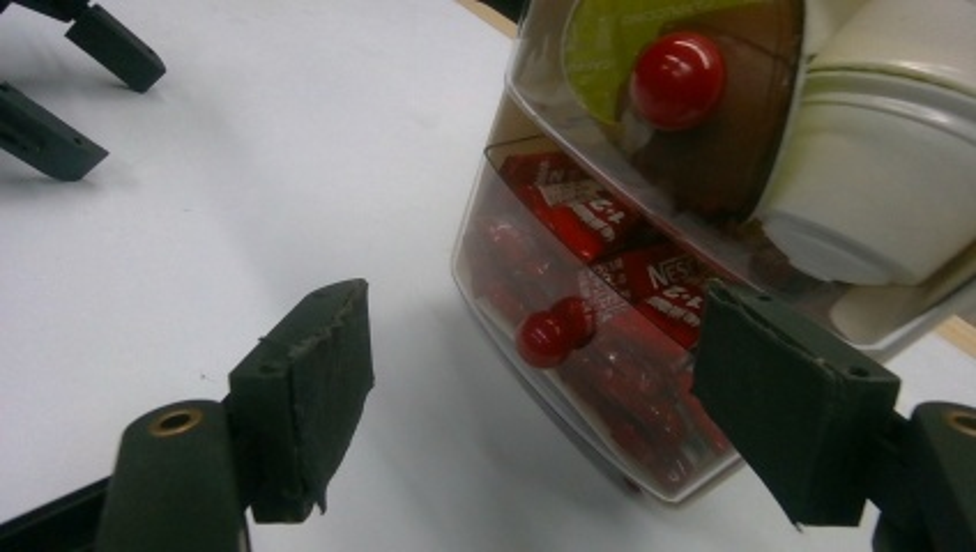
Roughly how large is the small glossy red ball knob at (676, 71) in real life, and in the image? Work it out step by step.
True size ≈ 1.7 cm
Edge pixels: (676, 33), (676, 129)
Size in the image = 129 − 33 = 96 px
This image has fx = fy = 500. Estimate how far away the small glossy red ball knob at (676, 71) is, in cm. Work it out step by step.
Distance from the camera = focal length × true size / size in the image = 500 × 1.7 / 96 = 8.9 cm
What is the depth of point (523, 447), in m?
0.187
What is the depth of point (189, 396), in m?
0.168
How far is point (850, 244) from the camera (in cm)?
10.0
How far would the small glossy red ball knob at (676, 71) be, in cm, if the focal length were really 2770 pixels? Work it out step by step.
Distance from the camera = focal length × true size / size in the image = 2770 × 1.7 / 96 = 49.1 cm
